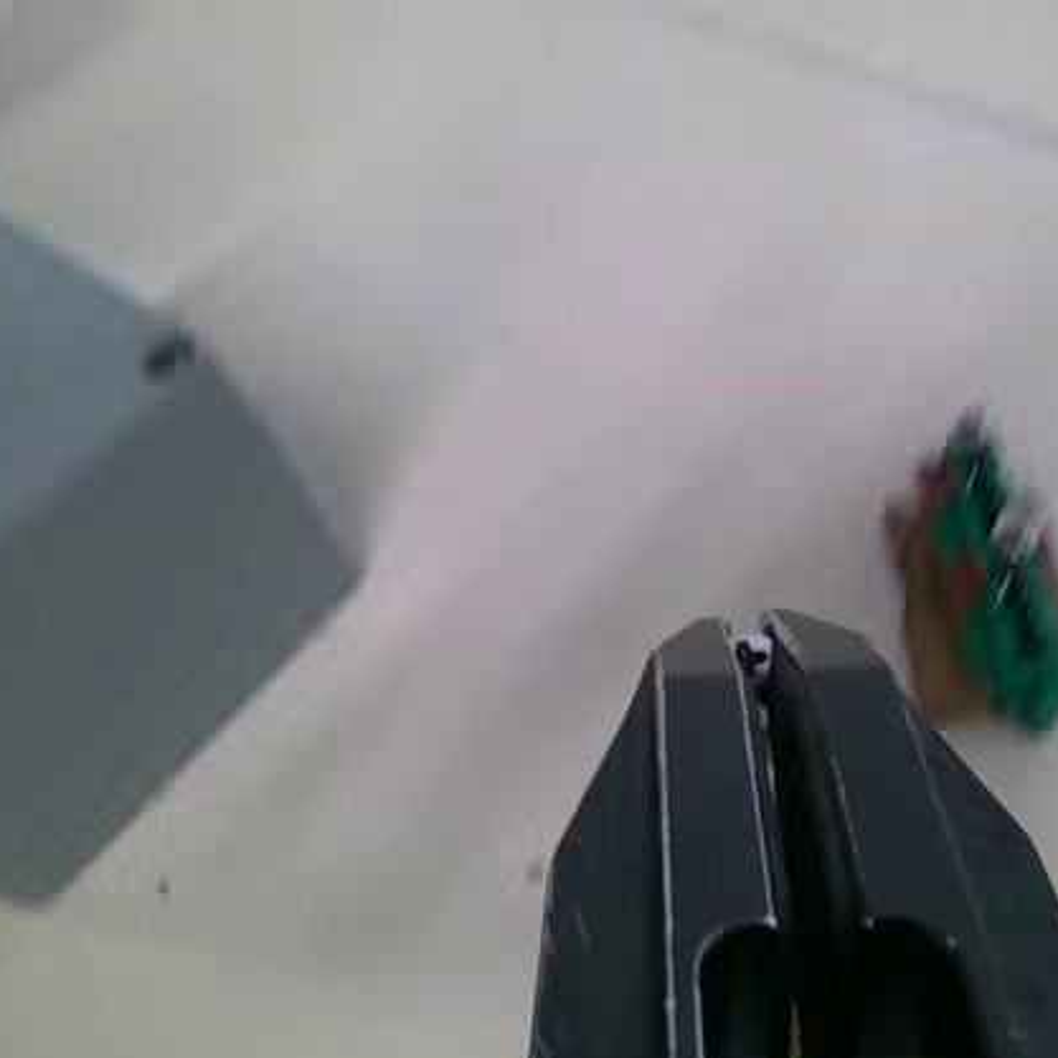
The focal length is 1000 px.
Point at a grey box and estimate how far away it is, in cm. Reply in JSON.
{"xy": [90, 551], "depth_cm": 12.8}
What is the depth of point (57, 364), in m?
0.13
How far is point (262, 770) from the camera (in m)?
0.16
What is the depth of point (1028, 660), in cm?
14.4
